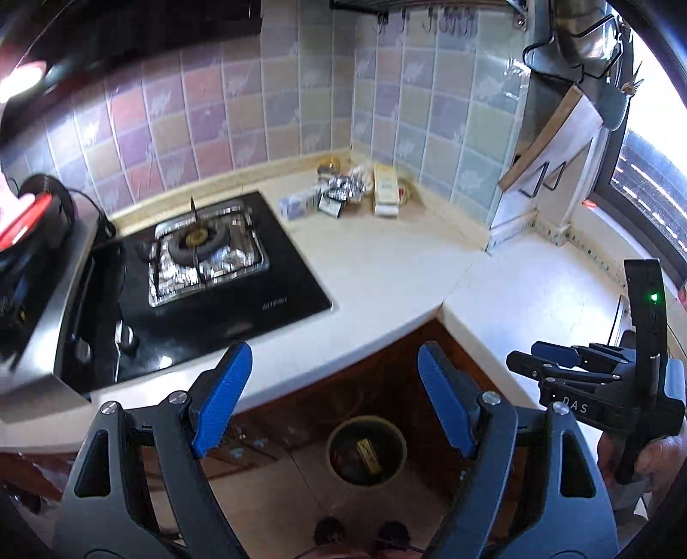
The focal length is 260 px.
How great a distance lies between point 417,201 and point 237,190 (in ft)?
1.641

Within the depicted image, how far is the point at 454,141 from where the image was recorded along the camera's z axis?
48.5cm

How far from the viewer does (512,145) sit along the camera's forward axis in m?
0.373

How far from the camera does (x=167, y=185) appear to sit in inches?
24.50

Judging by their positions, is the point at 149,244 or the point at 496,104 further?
the point at 149,244

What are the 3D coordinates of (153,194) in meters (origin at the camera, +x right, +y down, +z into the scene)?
(-0.533, -0.235, 0.615)

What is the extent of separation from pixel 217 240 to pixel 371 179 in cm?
38.0

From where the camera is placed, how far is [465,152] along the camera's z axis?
0.474 meters

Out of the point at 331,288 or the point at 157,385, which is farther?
the point at 331,288

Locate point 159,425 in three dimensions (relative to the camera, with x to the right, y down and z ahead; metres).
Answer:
(-0.058, 0.049, 0.062)

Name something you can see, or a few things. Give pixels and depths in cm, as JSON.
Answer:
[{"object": "stove", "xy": [206, 275], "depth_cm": 43.6}, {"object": "counter", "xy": [387, 267], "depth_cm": 47.5}]

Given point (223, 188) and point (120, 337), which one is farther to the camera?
point (223, 188)

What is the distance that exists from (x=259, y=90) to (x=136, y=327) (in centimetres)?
65.6

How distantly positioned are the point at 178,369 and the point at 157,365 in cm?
4.1

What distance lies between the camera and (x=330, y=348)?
36.3cm

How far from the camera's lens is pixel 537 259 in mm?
518

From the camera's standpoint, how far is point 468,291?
44.0cm

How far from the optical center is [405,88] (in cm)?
53.5
